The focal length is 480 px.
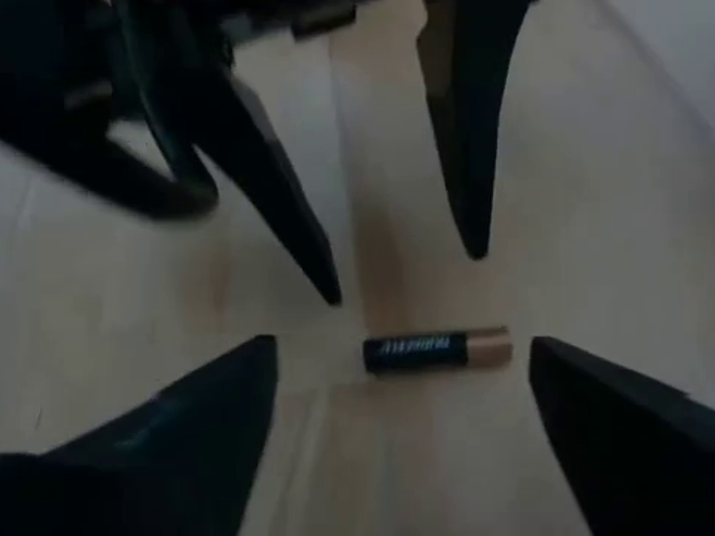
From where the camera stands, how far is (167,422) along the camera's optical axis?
6.6 cm

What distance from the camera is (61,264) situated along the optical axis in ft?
0.607

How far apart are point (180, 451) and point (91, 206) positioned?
0.171 m

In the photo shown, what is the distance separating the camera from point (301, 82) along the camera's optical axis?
0.741 ft

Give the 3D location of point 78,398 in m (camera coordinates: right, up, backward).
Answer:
(-0.090, -0.042, -0.154)

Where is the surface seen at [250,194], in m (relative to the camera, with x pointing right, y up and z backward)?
(-0.029, 0.020, -0.132)

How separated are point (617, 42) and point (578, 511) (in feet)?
0.643

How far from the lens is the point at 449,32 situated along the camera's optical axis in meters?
0.120

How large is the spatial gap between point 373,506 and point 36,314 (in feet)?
0.450

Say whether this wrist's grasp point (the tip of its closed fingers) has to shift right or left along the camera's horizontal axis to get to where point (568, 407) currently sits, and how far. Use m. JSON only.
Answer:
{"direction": "right", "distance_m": 0.029}

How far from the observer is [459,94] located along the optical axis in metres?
0.126

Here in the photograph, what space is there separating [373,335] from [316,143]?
9.1 cm

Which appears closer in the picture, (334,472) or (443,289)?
(334,472)

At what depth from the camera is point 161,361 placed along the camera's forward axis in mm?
158

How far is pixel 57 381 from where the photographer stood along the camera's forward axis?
15.8cm

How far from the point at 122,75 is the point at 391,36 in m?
0.157

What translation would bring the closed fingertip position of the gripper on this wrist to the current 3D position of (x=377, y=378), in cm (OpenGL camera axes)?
(-0.4, -1.4, -3.6)

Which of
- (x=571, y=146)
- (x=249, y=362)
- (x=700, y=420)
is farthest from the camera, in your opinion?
(x=571, y=146)

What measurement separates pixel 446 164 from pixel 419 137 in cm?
6.1

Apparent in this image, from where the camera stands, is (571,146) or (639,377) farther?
(571,146)

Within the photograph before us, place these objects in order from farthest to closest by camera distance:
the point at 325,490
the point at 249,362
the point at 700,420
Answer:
the point at 325,490 > the point at 249,362 > the point at 700,420

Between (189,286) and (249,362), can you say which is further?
(189,286)

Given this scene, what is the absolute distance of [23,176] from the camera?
0.216 m

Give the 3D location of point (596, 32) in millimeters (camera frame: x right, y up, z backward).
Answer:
(109, 107, -220)

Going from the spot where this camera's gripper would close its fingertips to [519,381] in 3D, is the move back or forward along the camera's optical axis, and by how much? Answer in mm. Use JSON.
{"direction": "forward", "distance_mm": 31}

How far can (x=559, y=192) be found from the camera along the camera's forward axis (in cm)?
17.5

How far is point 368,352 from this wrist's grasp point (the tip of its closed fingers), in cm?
3.5
